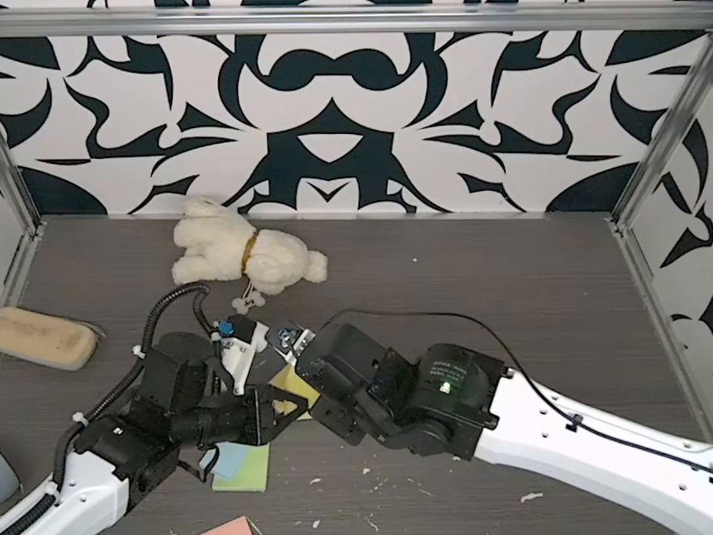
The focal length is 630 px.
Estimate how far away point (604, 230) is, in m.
1.229
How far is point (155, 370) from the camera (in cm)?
60.9
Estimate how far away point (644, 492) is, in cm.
43.4
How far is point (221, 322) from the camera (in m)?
0.725
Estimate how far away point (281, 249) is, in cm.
104.3
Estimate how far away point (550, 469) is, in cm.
46.2
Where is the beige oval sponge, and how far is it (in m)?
(61, 341), 0.990 m
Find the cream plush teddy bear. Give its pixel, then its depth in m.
(212, 241), 1.053 m
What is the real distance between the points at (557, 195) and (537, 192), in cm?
4.0
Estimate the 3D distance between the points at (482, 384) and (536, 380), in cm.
4.2
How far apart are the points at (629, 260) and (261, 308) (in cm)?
72.0
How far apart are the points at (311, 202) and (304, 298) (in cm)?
22.5
